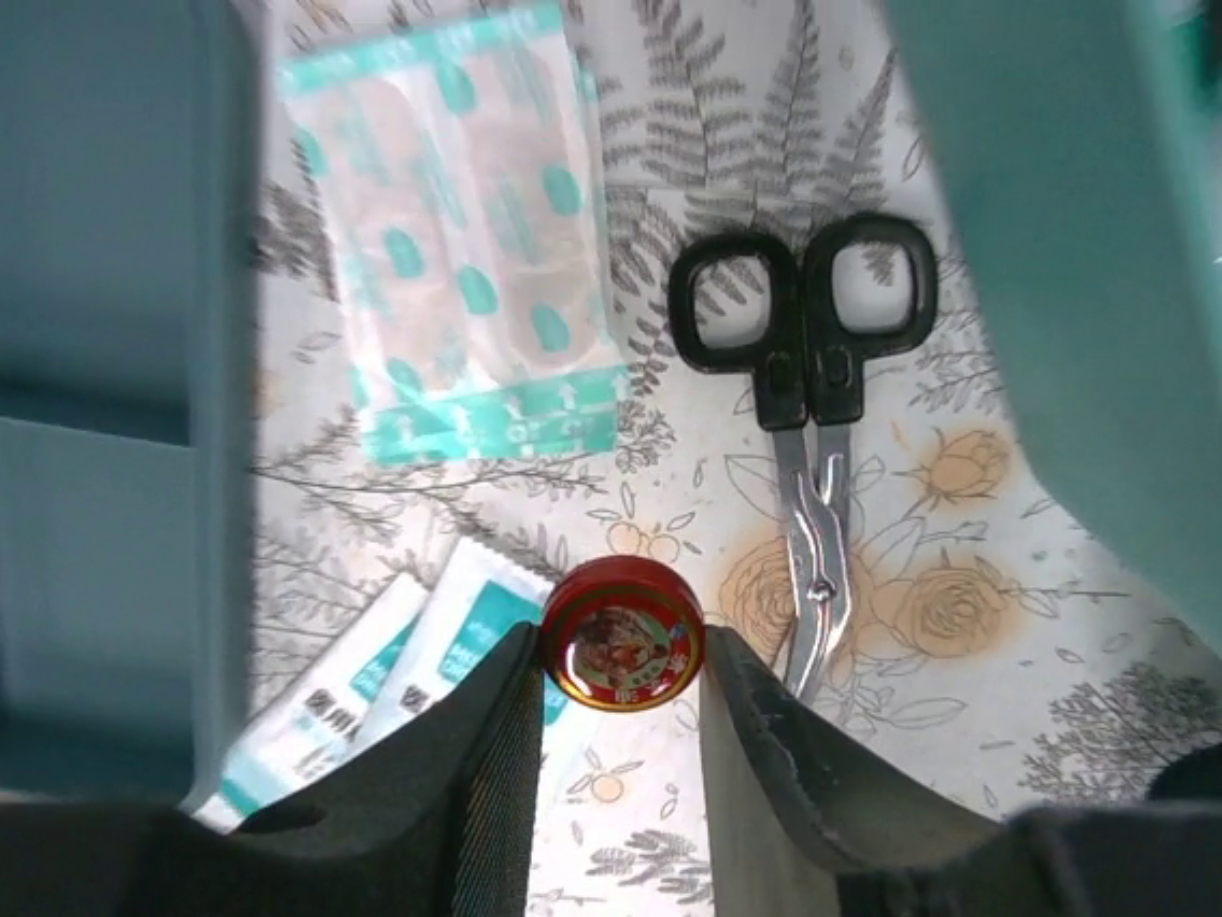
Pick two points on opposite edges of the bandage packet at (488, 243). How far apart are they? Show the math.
Real span ≈ 6.6 cm
Edge pixels: (336, 277), (603, 219)
Span in the image = √((603 - 336)² + (277 - 219)²) = 273 px
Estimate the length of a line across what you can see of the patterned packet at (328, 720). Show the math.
Real span ≈ 2.3 cm
Edge pixels: (293, 684), (349, 741)
Span in the image = √((349 - 293)² + (741 - 684)²) = 80 px
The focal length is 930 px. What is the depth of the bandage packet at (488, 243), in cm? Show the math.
Depth = focal length × real span / span in the image = 930 × 6.6 / 273 = 22.5 cm
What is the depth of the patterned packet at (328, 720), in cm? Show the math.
Depth = focal length × real span / span in the image = 930 × 2.3 / 80 = 26.7 cm
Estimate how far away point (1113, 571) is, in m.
0.238
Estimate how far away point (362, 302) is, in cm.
22.4
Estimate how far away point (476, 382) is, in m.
0.228
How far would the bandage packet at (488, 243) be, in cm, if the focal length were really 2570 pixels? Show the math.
Depth = focal length × real span / span in the image = 2570 × 6.6 / 273 = 62.1 cm
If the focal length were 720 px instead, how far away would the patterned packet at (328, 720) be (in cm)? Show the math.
Depth = focal length × real span / span in the image = 720 × 2.3 / 80 = 20.7 cm
